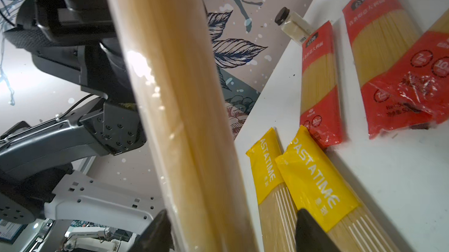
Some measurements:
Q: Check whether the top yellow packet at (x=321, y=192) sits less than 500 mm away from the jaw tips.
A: yep
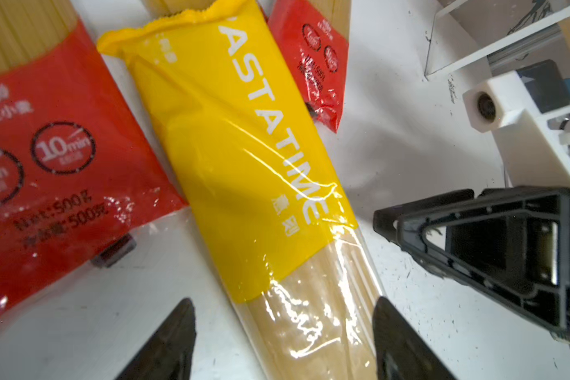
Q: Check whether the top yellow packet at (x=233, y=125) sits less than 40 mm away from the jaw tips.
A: nope
